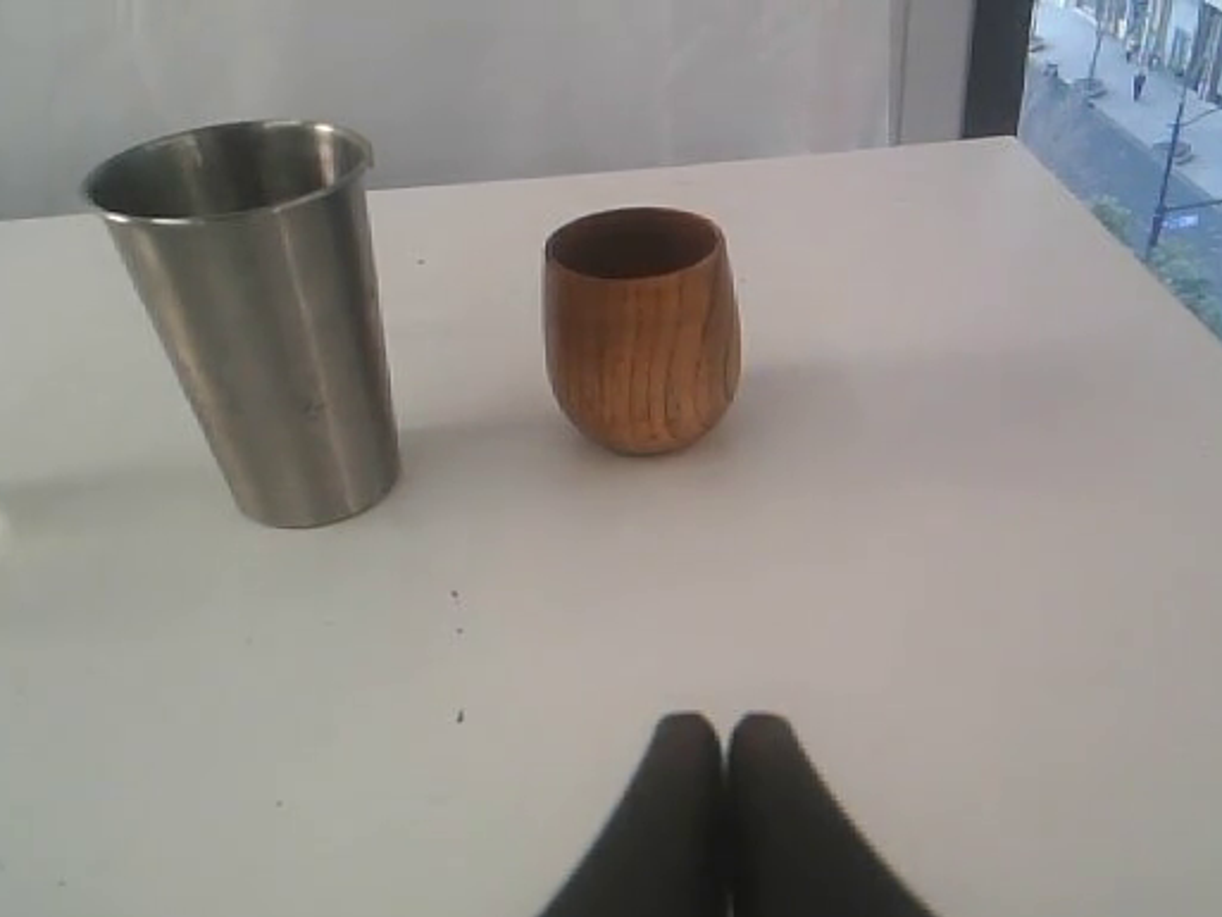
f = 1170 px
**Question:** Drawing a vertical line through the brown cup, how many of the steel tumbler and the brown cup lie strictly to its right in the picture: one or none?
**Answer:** none

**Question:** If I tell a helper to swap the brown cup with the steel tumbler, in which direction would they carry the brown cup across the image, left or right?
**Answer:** left

